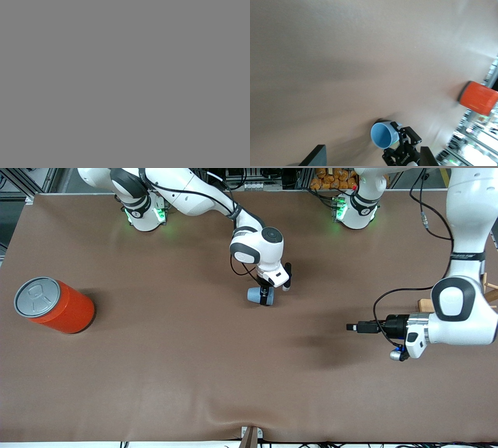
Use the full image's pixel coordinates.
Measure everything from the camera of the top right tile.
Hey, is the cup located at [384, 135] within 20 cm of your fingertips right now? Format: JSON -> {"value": false}
